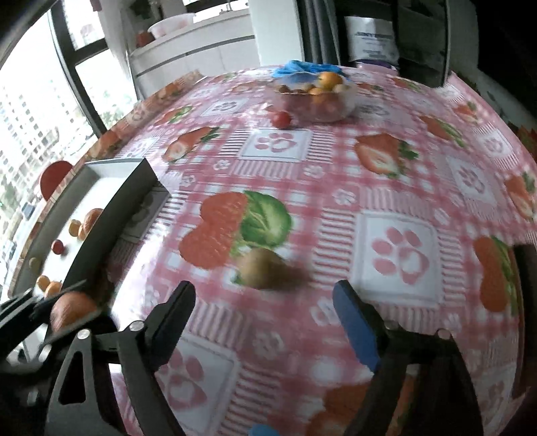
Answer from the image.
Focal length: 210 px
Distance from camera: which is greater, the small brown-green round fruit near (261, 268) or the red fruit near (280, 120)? red fruit
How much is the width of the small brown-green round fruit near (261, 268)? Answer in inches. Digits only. 1.2
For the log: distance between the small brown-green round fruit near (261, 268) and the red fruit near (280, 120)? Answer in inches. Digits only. 7.4
